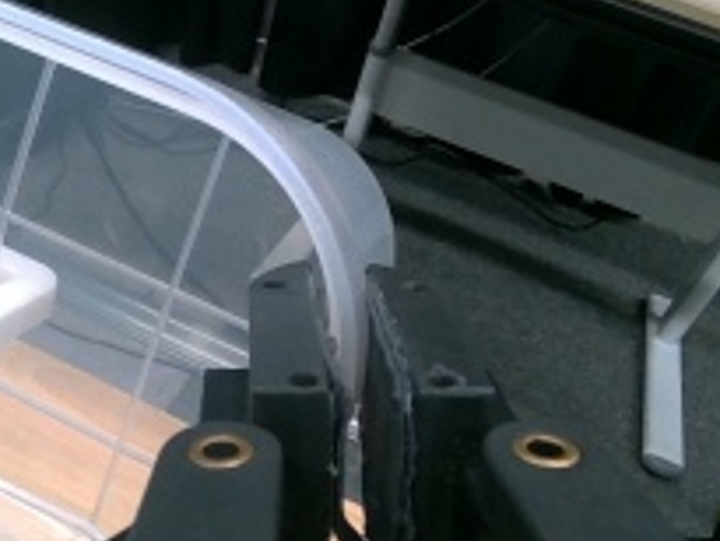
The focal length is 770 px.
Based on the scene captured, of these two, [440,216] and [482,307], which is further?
[440,216]

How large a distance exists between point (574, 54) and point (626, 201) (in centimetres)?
38.3

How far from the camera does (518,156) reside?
158.3 cm

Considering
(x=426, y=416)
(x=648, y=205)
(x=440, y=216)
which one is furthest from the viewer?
(x=440, y=216)

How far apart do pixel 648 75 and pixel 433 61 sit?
0.52 m

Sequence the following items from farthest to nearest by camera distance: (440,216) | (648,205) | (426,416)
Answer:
(440,216), (648,205), (426,416)

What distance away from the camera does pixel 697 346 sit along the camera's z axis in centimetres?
172.3

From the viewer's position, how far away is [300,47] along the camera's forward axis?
1.99 meters

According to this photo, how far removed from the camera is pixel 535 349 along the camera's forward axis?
1566mm

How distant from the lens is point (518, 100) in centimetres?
153.0

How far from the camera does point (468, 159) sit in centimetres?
204.3

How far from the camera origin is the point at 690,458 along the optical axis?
4.774ft

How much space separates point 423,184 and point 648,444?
0.81m

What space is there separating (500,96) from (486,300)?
41.8cm

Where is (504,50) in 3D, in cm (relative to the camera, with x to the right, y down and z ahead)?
(31.1, -48.3, 172.6)

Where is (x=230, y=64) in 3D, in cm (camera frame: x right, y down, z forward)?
(-36.3, -56.9, 209.0)

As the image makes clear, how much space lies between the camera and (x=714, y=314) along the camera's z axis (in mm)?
1825

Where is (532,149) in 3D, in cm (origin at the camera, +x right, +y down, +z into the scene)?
(33.6, -24.1, 156.7)

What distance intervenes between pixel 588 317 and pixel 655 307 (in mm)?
149

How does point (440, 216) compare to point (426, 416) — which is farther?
point (440, 216)

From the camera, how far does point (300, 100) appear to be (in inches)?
81.09

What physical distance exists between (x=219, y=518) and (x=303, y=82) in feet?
6.77
